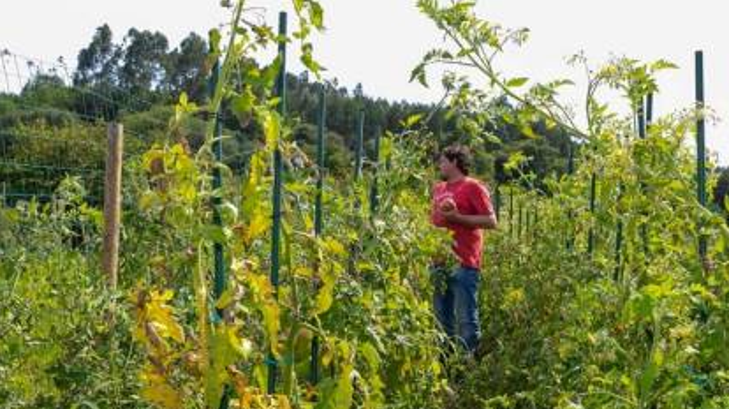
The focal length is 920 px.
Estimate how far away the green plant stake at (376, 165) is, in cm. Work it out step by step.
Edge pixels: (377, 126), (372, 217)
Actual size ≈ 39.2 cm
Size in pixels = sqrt((377 - 372)^2 + (217 - 126)^2) = 91 px
Depth = focal length * actual size / size in pixels = 920 * 39.2 / 91 = 396.3 cm
